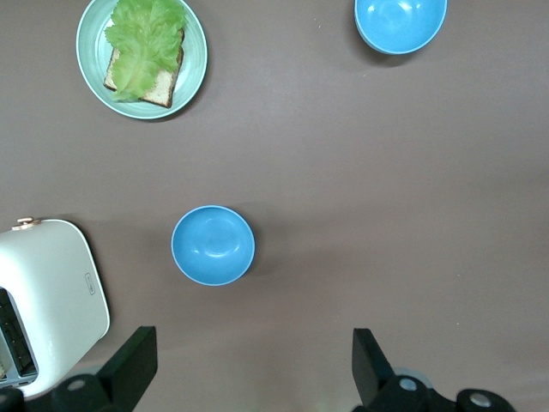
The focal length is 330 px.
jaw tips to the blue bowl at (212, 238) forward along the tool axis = 16.4 inches.
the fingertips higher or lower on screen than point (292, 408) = Higher.
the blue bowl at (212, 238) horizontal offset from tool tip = Left 4.1 inches.
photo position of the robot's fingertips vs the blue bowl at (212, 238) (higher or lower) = Lower.
